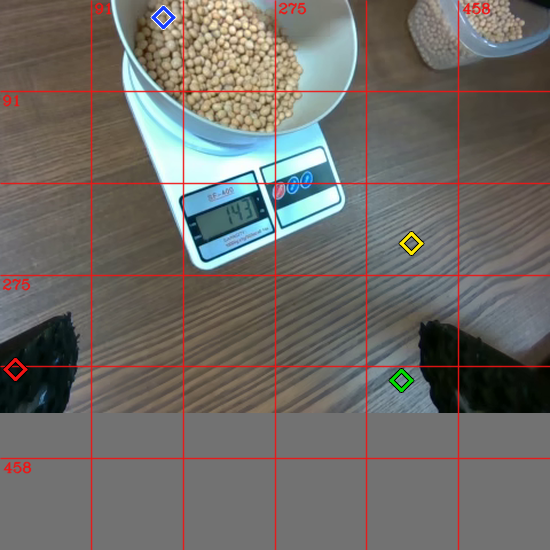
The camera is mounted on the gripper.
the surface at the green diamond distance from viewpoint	35 cm
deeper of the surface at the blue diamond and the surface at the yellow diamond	the surface at the yellow diamond
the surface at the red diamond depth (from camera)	7 cm
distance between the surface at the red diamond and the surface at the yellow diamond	37 cm
